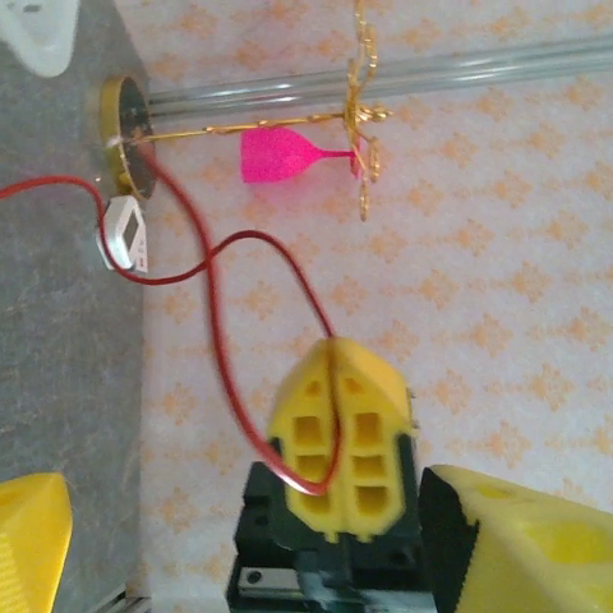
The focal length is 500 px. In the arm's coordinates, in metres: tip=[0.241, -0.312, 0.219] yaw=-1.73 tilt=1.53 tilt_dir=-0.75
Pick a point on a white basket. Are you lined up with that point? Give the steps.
White basket: at (1, 22)
Spot straight below the gripper: left of the picture
Error right in the picture ≈ 0.008 m
Error up in the picture ≈ 0.189 m
Picture right, in the arm's axes = (cos(yaw), sin(yaw)) = (cos(-1.73), sin(-1.73)) = (-0.159, -0.987)
Picture up, in the arm's axes = (-sin(yaw), cos(yaw)) = (0.987, -0.159)
Move = error right · picture right + error up · picture up = 0.008 · (-0.159, -0.987) + 0.189 · (0.987, -0.159) = (0.185, -0.038) m
Target = tip + move = (0.241, -0.312) + (0.185, -0.038) = (0.426, -0.350) m
Length of the move = √(0.185² + (-0.038)²) = 0.189 m
Lined up (within 0.02 m)? 0.189 ≥ 0.02, so no
